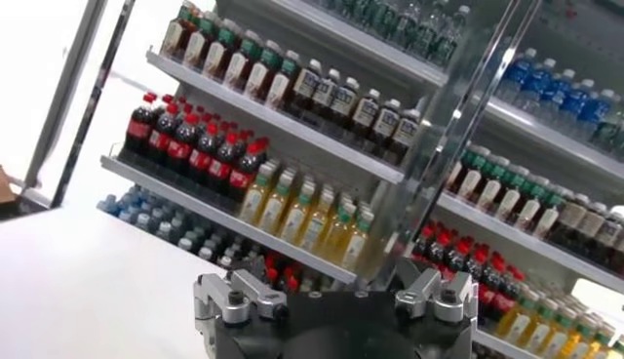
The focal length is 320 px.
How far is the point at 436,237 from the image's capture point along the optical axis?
3.541ft

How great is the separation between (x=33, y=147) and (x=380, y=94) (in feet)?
5.753

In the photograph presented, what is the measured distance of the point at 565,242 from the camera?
1092 millimetres

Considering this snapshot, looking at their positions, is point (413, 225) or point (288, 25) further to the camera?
point (288, 25)

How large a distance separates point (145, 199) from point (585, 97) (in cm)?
158.6

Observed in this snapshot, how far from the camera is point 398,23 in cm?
104.0

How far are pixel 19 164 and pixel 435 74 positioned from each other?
6.631 feet

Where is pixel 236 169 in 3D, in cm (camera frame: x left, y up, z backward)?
(23.9, 4.9, -101.8)

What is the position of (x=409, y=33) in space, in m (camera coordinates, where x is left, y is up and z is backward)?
(-0.320, 0.492, -1.045)

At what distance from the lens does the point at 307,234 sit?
103.5 centimetres

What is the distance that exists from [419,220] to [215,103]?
911mm

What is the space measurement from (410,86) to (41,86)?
1.791 metres

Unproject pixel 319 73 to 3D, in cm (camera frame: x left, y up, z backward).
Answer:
(-2.3, 35.7, -103.6)

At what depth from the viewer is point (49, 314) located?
12.68 inches

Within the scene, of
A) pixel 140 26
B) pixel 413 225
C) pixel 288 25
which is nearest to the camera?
pixel 413 225

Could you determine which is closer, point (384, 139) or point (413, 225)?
point (413, 225)

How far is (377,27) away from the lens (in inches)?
41.24

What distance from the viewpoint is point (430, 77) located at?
101.0cm

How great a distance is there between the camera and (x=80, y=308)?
345 mm

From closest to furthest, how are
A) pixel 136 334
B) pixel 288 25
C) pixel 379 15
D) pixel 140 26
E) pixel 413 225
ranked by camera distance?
pixel 136 334, pixel 413 225, pixel 379 15, pixel 288 25, pixel 140 26

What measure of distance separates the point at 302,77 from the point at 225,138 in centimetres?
31.2

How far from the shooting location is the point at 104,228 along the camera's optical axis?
0.505 meters

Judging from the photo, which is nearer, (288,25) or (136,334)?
(136,334)
